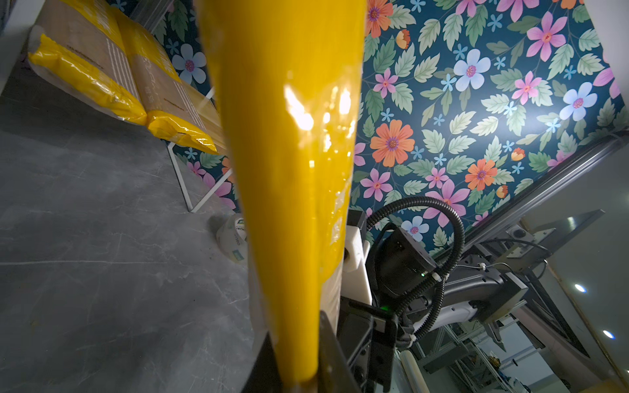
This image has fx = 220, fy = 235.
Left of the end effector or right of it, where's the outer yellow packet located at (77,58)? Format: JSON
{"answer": "left"}
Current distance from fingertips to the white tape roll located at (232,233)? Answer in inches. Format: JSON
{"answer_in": 16.0}
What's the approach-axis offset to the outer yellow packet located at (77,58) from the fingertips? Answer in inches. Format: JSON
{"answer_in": 6.3}
